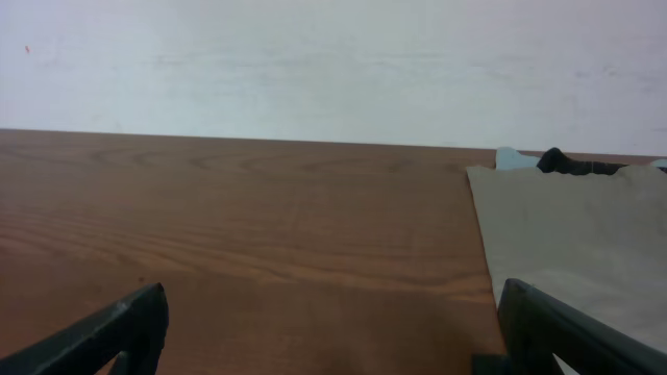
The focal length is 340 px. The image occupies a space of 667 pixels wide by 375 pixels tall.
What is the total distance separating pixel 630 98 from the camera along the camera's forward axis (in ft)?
1.635

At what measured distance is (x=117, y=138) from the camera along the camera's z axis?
2.206 feet

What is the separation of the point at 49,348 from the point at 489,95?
0.586m

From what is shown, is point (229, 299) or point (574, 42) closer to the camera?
point (229, 299)

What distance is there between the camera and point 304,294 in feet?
1.037

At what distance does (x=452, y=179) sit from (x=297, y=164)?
0.241 meters

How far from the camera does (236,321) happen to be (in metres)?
0.291

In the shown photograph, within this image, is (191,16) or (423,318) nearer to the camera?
(423,318)

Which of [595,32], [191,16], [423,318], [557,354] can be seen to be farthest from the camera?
[191,16]

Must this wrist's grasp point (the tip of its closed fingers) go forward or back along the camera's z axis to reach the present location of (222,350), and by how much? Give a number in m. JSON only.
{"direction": "forward", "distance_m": 0.173}

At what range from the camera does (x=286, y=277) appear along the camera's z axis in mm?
335

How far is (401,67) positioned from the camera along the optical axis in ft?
1.757

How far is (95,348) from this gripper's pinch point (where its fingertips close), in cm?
5.5

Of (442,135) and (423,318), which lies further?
(442,135)

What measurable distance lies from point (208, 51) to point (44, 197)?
1.097 ft

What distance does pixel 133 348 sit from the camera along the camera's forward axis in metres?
0.084

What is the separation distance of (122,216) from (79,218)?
56mm

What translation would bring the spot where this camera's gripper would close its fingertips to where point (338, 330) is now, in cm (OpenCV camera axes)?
(0.7, 8.6, 18.7)

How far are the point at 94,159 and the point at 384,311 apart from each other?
0.562m

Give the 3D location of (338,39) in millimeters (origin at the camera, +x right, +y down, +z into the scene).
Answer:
(12, -232, 533)

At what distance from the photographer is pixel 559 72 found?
50.0 cm

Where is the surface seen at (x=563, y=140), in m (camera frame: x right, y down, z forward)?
(0.377, -0.075, 0.543)

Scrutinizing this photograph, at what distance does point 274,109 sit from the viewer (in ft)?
1.999

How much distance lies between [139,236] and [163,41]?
372mm

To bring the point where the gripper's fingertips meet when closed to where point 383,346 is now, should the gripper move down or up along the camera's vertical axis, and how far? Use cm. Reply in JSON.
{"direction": "down", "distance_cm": 9.3}

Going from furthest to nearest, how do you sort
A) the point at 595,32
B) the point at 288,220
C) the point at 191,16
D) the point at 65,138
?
1. the point at 65,138
2. the point at 191,16
3. the point at 595,32
4. the point at 288,220

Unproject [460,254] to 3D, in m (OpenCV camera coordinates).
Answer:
(0.137, 0.073, 0.357)
